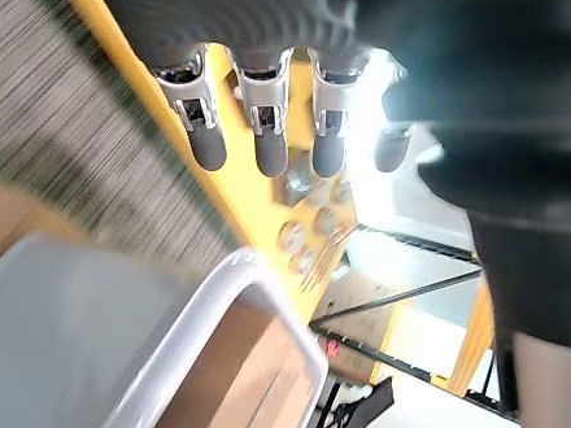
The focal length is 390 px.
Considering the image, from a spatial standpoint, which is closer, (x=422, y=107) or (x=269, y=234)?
(x=422, y=107)

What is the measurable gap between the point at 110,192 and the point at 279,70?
74.7 cm

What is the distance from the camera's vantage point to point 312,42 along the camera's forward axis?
76 mm

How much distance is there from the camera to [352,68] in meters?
0.126

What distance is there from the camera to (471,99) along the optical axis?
5.3cm

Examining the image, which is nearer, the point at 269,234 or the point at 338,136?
the point at 338,136

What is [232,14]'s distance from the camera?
0.074 metres

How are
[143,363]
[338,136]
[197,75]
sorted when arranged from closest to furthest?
[197,75]
[338,136]
[143,363]

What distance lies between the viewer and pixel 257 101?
0.480 feet

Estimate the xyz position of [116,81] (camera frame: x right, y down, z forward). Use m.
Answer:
(-0.307, -0.241, 0.749)

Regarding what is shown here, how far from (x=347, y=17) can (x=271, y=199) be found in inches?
32.23

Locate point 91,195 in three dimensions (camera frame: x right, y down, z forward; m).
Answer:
(-0.363, -0.034, 0.765)

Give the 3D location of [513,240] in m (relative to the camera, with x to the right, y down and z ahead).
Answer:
(0.036, 0.004, 0.060)

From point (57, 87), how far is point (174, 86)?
0.656 metres

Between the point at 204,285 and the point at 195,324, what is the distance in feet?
0.097

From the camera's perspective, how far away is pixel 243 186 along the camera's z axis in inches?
31.32

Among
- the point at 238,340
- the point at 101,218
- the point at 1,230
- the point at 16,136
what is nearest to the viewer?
the point at 238,340

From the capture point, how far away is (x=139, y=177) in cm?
84.2

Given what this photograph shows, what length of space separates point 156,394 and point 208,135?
0.629ft

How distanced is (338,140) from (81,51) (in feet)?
2.218

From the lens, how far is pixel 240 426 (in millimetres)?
359

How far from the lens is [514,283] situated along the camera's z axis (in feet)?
0.213

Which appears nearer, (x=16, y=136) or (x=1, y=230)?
(x=1, y=230)
